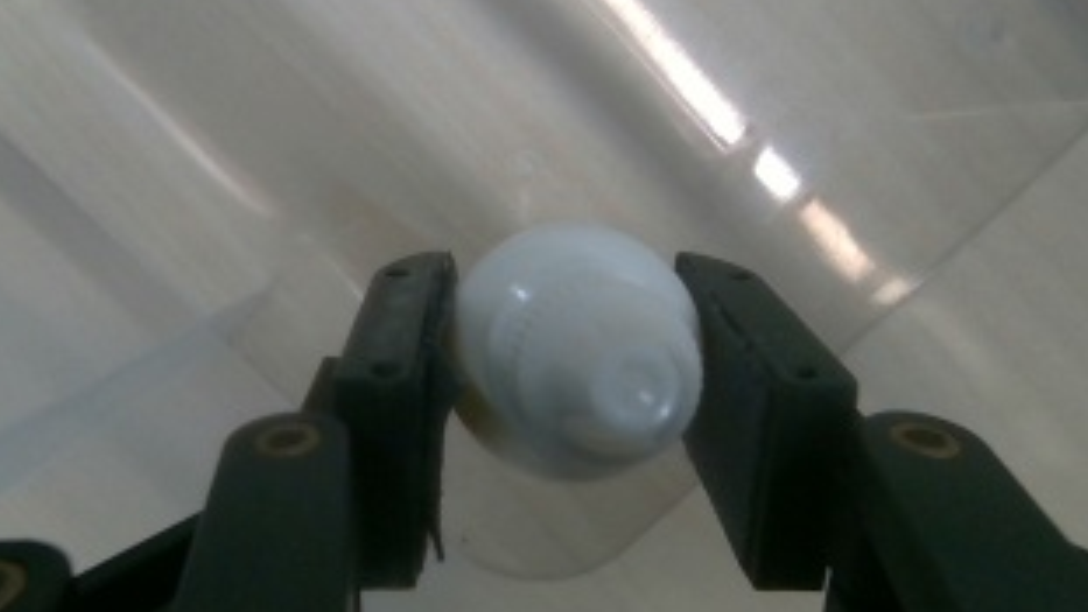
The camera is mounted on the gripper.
- How wide does the bulb measure in millimeters? Use a full sentence.
- Measured across, the bulb comes to 28 mm.
